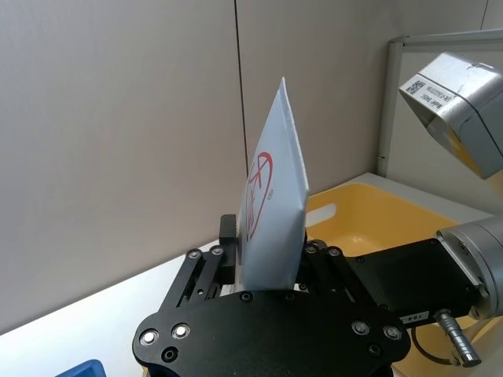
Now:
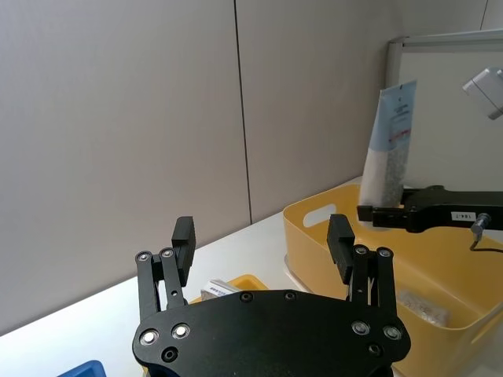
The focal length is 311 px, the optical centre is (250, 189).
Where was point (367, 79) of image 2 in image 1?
[367, 79]
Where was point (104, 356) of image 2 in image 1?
[103, 355]
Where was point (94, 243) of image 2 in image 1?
[94, 242]
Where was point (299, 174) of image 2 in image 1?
hidden
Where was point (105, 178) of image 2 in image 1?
[105, 178]
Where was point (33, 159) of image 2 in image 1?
[33, 158]
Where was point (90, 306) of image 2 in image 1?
[90, 306]
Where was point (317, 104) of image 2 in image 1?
[318, 104]
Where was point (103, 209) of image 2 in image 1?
[103, 208]
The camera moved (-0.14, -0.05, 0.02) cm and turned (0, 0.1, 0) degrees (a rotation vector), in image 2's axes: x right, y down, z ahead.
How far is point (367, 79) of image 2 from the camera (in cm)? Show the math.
Match in image 1: (367, 79)
Lens distortion: small
Corrected for the turn = (367, 79) rotated by (0, -0.1, 0) degrees = (366, 79)
Shift in x = 366 - 367 = -1 px, too small to triangulate
Estimated depth ≈ 81.2 cm
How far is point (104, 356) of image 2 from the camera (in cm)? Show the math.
Match in image 1: (103, 355)
Lens distortion: small
Corrected for the turn = (103, 355) rotated by (0, -0.1, 0) degrees = (102, 355)
Shift in x = 102 - 104 = -2 px, too small to triangulate
Estimated depth ≈ 42.8 cm
